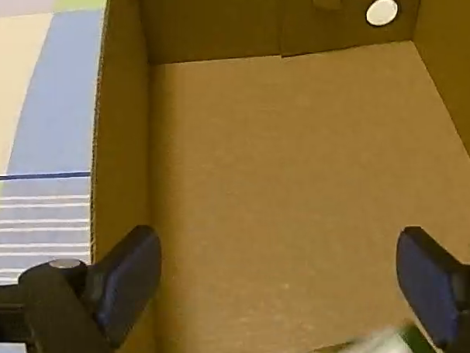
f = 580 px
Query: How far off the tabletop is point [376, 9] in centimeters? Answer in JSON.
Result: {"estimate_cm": 3.6}
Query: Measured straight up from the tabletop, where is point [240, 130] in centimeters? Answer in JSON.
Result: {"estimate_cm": 0.0}
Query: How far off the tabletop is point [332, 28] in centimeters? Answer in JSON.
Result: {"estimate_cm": 2.2}
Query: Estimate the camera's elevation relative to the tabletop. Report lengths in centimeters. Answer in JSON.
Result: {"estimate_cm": 29.5}
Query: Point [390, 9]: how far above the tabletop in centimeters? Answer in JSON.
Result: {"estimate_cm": 3.5}
